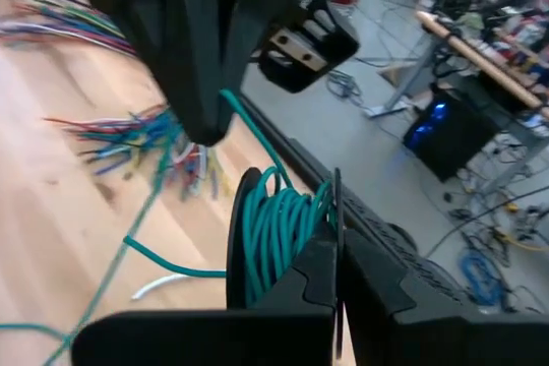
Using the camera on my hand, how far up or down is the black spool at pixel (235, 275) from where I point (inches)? Jog 0.3 inches down.
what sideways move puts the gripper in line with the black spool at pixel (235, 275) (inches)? I'd say 1.3 inches left.
